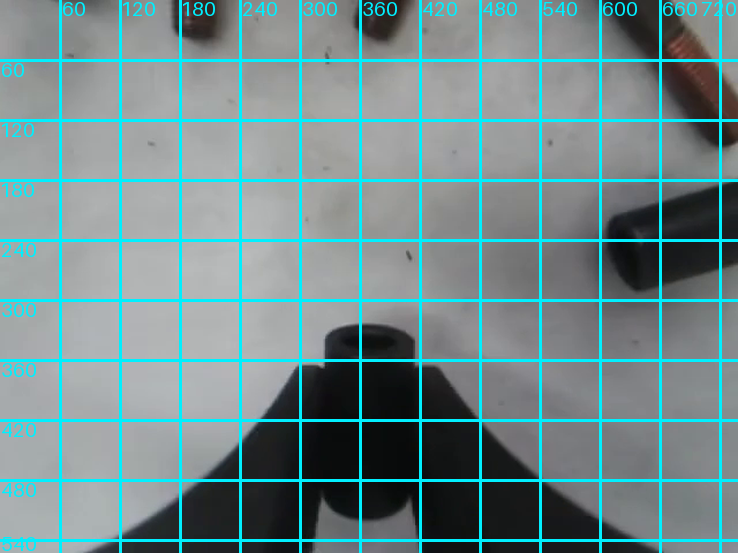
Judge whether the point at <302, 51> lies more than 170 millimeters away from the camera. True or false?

False

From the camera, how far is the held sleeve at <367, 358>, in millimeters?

100 millimeters

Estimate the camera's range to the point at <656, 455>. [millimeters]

142 millimeters

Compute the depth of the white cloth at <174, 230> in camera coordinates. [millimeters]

136 millimeters

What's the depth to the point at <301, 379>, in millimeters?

107 millimeters

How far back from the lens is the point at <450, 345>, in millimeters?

139 millimeters

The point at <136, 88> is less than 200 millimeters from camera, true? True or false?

True

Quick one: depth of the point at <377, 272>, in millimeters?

137 millimeters

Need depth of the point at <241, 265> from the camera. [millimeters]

137 millimeters

